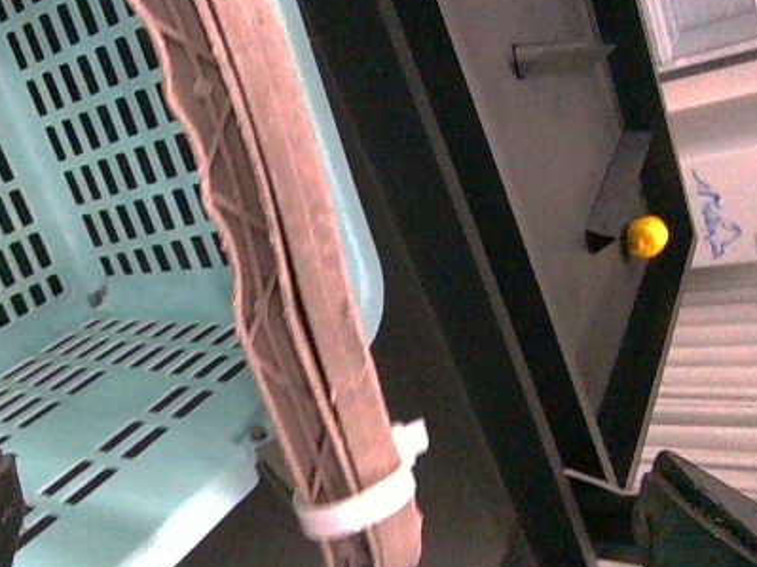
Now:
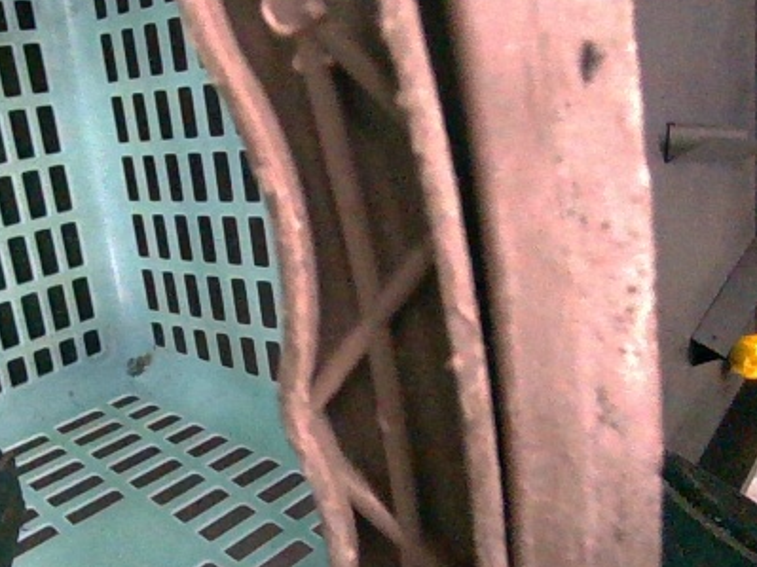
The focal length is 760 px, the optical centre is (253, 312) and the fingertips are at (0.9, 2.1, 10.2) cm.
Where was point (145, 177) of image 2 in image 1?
[67, 138]
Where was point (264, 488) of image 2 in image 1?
[212, 340]
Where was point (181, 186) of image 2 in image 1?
[96, 136]
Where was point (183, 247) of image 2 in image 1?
[109, 185]
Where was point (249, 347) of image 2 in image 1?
[179, 248]
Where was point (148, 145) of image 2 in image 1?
[64, 110]
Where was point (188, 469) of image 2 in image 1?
[153, 345]
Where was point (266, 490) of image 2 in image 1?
[214, 340]
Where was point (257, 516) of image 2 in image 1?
[209, 354]
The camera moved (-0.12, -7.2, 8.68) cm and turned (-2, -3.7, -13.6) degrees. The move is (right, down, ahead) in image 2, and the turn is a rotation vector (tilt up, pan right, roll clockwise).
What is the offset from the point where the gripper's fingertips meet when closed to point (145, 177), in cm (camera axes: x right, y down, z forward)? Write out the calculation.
Match in image 1: (67, 138)
Lens distortion: small
With the camera's turn undone = (67, 138) rotated by (2, 3.7, 13.6) degrees = (165, 79)
Disparity in y = 79 - 177 = -98 px
Pixels from centre = 79 - 312 = -233 px
Depth = (focal length * move down - pixels from centre * move ahead) / disparity = (760 * (-7.2) - (-233) * 8.68) / (-98) = (-5472 - (-2022.44)) / (-98) = -3449.56 / (-98) = 35.2 cm
Right of the camera = (x - centre x) * depth / focal length = (145 - 253) * 35.2 / 760 = -5.0 cm
Down from the camera = (y - centre y) * depth / focal length = (177 - 312) * 35.2 / 760 = -6.3 cm
From the fingertips = (right, down, depth) - fingertips = (-5.0, -6.3, 35.2) - (0.9, 2.1, 10.2) = (-5.9, -8.4, 25.0) cm
Would closing now pinch that exact spot? no
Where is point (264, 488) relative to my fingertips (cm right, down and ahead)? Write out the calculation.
Match in image 1: (212, 340)
Lens distortion: small
With the camera's turn undone = (212, 340) rotated by (2, 3.7, 13.6) degrees = (258, 309)
Disparity in y = 309 - 488 = -179 px
Pixels from centre = 309 - 312 = -3 px
Depth = (focal length * move down - pixels from centre * move ahead) / disparity = (760 * (-7.2) - (-3) * 8.68) / (-179) = (-5472 - (-26.04)) / (-179) = -5445.96 / (-179) = 30.4 cm
Right of the camera = (x - centre x) * depth / focal length = (264 - 253) * 30.4 / 760 = 0.4 cm
Down from the camera = (y - centre y) * depth / focal length = (488 - 312) * 30.4 / 760 = 7.0 cm
From the fingertips = (right, down, depth) - fingertips = (0.4, 7.0, 30.4) - (0.9, 2.1, 10.2) = (-0.5, 4.9, 20.2) cm
Would closing now pinch that exact spot? no
